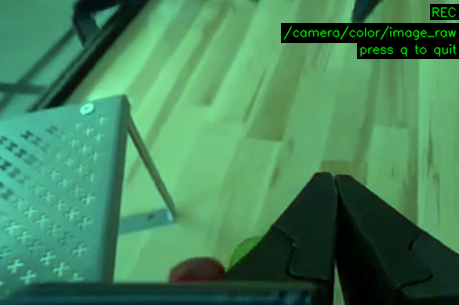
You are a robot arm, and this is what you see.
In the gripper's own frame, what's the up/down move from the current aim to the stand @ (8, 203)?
6.5 centimeters down.
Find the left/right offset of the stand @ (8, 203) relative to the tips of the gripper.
16.5 centimeters to the left.
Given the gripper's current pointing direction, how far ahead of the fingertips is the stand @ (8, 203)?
11.0 centimeters.
